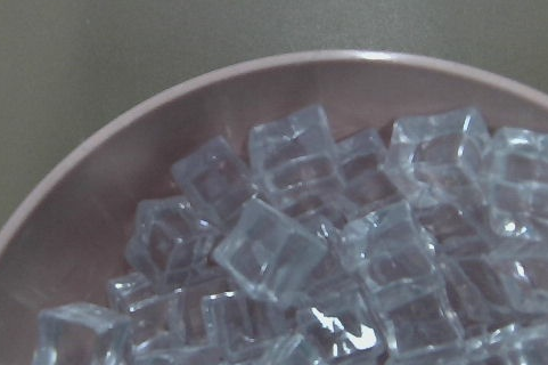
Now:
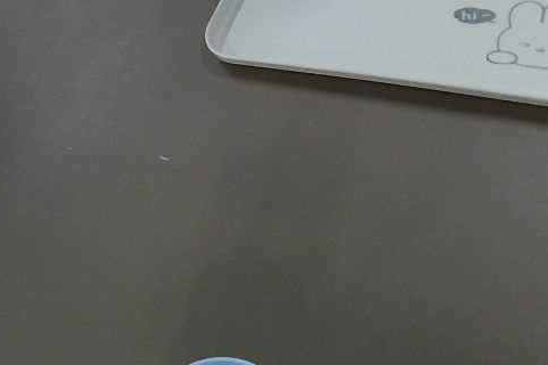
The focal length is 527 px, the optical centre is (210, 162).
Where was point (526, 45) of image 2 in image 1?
out of view
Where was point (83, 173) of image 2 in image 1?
out of view
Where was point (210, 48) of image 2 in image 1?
out of view
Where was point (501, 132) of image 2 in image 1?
out of view
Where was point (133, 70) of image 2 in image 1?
out of view
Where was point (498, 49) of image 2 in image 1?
out of view
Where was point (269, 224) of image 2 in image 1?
out of view
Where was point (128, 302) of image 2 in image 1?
out of view
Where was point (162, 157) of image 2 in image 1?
out of view
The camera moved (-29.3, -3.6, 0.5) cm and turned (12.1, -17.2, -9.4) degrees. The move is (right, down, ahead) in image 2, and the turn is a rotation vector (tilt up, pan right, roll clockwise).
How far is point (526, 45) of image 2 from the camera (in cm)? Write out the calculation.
Same point in image 1: out of view, so can't triangulate
Depth by eye ~ 36.8 cm
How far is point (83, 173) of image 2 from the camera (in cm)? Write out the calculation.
Same point in image 1: out of view, so can't triangulate
Depth by eye ~ 42.5 cm
